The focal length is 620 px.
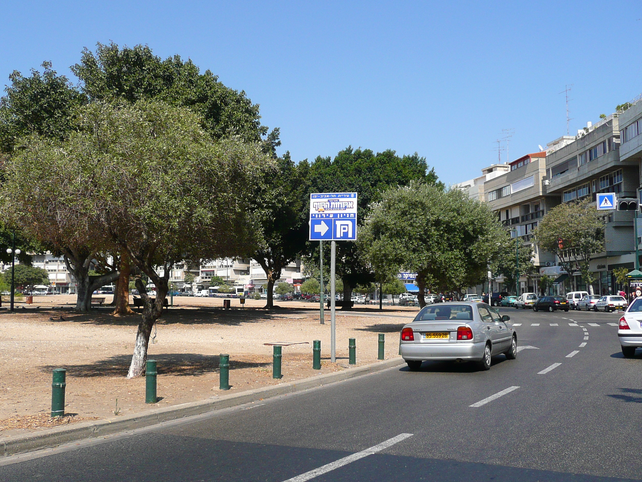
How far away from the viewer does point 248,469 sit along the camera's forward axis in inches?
223

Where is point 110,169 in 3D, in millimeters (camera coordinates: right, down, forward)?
(-3938, -1341, 11455)

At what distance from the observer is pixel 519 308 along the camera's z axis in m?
65.7

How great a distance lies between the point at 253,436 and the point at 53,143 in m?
13.8

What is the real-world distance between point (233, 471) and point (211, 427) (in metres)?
2.24

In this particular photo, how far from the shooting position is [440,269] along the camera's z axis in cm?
2411

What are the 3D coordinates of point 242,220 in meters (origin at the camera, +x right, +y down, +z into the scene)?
(-2.24, -0.59, 17.61)

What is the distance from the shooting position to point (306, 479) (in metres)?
5.32

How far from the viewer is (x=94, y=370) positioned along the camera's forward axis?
499 inches

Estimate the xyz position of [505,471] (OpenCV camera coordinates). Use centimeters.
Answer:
(163, 204, 552)

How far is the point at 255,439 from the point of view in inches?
275

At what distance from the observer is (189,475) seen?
5.52m

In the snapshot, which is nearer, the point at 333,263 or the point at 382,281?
the point at 333,263

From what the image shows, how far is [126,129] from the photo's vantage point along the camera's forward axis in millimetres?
12478

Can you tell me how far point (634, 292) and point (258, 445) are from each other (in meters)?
48.2

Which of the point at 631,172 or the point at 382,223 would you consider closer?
the point at 382,223

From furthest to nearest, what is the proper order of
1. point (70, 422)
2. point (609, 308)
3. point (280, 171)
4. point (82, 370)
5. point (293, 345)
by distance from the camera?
point (609, 308), point (280, 171), point (293, 345), point (82, 370), point (70, 422)

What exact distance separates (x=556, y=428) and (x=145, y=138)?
9.11 meters

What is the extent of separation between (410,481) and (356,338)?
693 inches

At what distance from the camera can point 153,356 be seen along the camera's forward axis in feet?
49.7

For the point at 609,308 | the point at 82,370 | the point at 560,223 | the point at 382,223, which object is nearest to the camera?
the point at 82,370

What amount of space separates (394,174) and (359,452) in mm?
42875

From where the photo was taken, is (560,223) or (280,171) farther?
(560,223)
